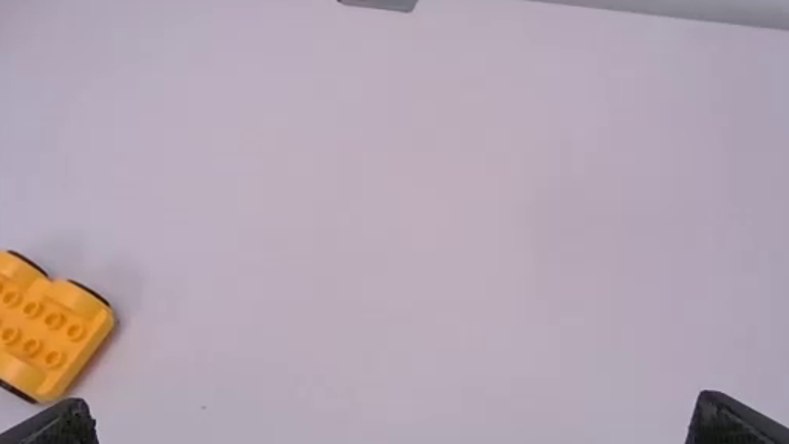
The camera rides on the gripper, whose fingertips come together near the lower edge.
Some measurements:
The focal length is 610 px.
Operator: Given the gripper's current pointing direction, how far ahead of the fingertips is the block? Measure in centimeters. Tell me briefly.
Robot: 18.2 cm along the approach axis.
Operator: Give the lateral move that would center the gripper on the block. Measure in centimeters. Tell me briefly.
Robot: Roughly 18.7 cm to the left.
